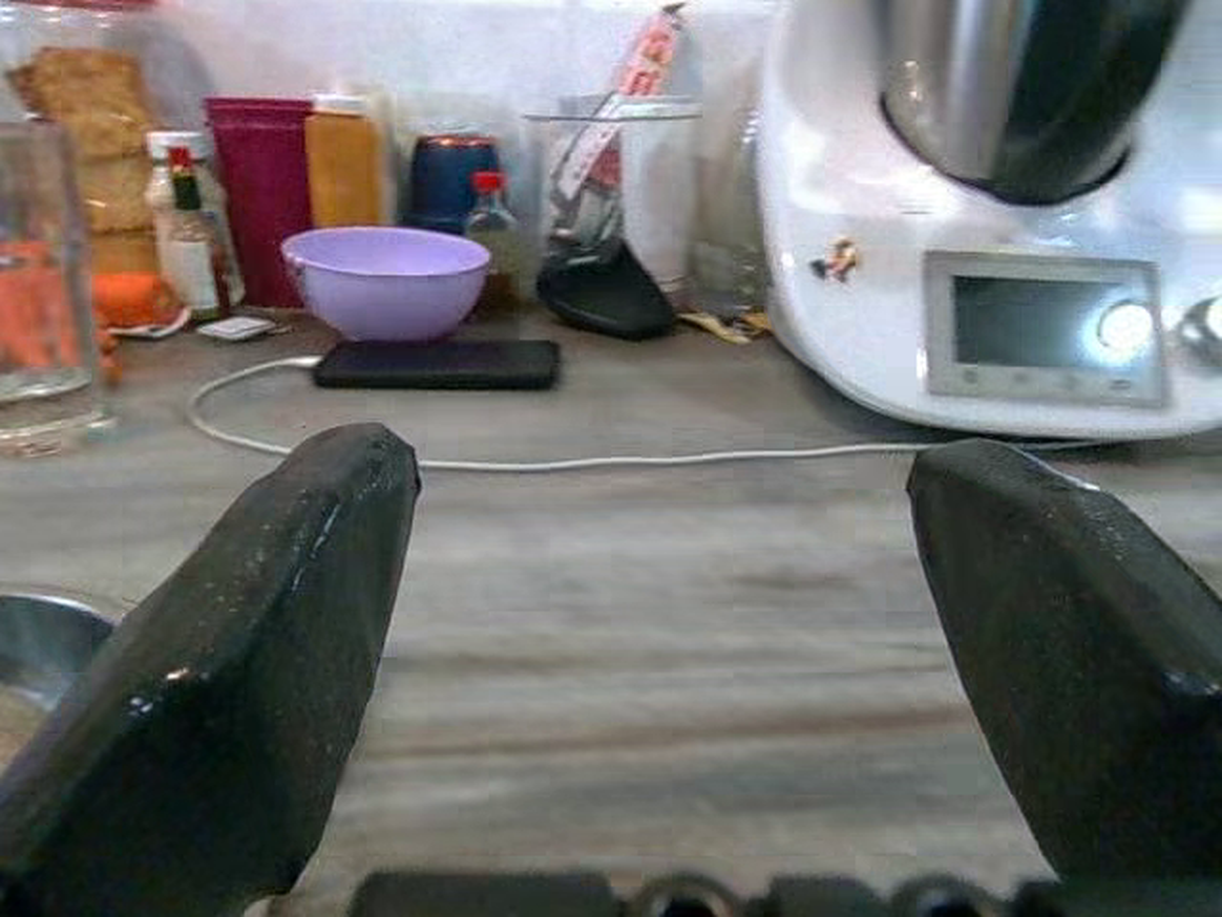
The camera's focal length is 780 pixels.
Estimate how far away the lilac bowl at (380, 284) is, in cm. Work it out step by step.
True size ~ 12.1 cm
Opposite edges: (296, 284), (482, 284)
Apparent size = 482 - 296 = 186 px
Depth = focal length * true size / apparent size = 780 * 12.1 / 186 = 50.7 cm
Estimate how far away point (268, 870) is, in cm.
6.6
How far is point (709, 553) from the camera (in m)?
0.315
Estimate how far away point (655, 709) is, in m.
0.232
